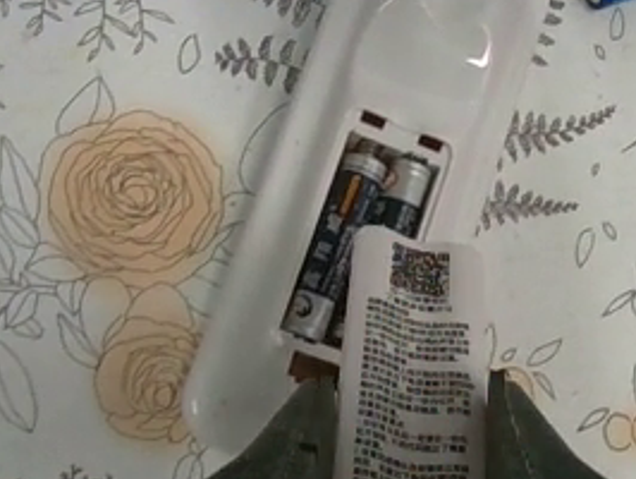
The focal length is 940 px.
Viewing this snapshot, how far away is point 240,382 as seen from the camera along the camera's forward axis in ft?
0.64

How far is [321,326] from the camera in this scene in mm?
198

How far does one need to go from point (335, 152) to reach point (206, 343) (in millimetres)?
49

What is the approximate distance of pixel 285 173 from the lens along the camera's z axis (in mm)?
205

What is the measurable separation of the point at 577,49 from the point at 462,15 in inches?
1.65

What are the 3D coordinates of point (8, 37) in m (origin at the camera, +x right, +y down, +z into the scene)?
(-0.068, -0.045, 0.219)

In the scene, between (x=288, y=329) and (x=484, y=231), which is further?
(x=484, y=231)

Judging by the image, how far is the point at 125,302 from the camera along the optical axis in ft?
0.70

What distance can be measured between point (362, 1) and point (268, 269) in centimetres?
6.3

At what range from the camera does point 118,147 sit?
0.22 meters

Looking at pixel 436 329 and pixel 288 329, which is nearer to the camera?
pixel 436 329

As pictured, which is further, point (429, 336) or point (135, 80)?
point (135, 80)

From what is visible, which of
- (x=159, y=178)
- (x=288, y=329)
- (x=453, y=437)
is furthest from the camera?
(x=159, y=178)

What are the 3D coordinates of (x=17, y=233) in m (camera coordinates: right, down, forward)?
(-0.065, -0.001, 0.213)

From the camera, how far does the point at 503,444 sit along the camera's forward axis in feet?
0.37

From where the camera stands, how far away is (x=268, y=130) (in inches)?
8.79

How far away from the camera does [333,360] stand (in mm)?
195

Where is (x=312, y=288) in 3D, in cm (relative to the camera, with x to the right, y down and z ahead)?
(-0.1, 1.0, 20.0)

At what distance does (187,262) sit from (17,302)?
0.04 m

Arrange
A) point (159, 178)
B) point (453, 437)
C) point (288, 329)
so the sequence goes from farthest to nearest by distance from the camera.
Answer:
point (159, 178), point (288, 329), point (453, 437)

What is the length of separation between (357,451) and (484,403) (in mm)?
22

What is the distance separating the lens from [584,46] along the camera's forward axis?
0.778 feet

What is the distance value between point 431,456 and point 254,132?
0.11m
